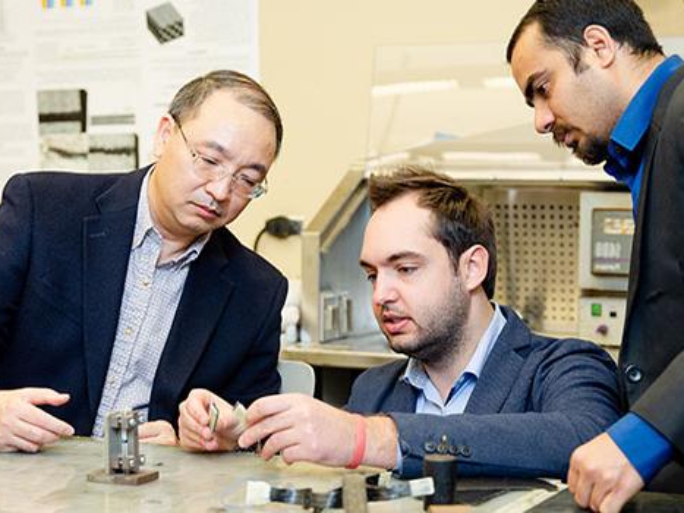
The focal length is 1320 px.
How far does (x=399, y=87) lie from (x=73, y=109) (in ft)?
3.11

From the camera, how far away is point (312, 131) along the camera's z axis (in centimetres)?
323

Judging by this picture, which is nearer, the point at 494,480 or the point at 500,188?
the point at 494,480

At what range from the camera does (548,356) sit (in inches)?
67.0

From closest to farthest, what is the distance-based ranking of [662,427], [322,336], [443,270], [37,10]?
[662,427] < [443,270] < [322,336] < [37,10]

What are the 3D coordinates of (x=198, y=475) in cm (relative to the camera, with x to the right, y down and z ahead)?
(-15, 23, 140)

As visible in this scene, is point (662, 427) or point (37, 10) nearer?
point (662, 427)

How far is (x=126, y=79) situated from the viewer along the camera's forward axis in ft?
11.3

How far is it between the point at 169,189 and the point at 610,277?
116 cm

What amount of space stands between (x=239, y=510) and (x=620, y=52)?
72cm

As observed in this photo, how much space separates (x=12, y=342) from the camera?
1.97m

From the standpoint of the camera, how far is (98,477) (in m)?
1.35

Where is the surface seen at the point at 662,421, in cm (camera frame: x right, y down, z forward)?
(30, 15, 123)

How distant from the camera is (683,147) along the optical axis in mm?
1390

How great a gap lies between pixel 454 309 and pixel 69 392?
589 millimetres

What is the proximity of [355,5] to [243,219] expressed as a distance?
60 cm

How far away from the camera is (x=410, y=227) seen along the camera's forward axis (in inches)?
71.5

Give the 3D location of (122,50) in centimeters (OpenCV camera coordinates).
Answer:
(-57, -54, 345)

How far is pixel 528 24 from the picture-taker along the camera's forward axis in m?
1.59

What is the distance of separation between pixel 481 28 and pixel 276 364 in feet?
4.16

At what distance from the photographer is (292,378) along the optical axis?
210 centimetres

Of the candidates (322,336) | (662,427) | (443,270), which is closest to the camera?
(662,427)

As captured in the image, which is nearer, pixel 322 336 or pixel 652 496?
pixel 652 496
